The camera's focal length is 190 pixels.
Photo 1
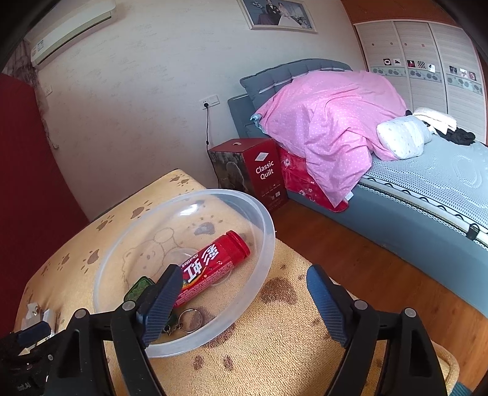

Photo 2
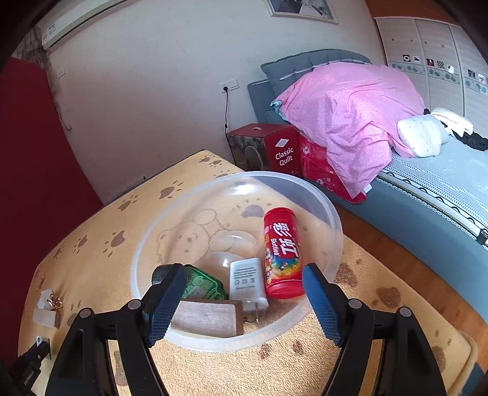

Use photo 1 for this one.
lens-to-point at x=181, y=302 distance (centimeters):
15
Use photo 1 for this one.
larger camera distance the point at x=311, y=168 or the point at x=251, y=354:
point at x=311, y=168
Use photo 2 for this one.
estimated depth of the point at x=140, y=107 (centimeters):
121
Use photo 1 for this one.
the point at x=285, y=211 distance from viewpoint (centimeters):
138
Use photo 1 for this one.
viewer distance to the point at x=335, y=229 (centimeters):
108
